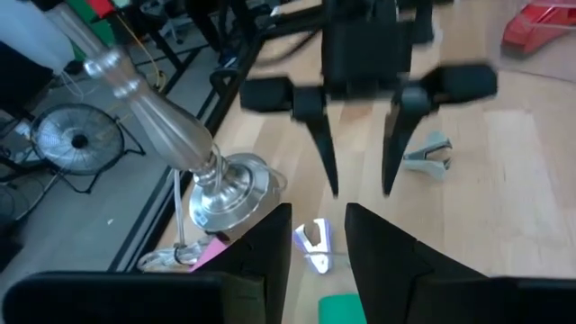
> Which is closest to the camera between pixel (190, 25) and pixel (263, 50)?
pixel (263, 50)
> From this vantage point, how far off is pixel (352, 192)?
approx. 36.5 cm
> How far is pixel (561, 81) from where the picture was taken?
approx. 35.0 cm
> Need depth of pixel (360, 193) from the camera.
approx. 36.0 cm
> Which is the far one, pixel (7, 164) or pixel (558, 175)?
pixel (7, 164)
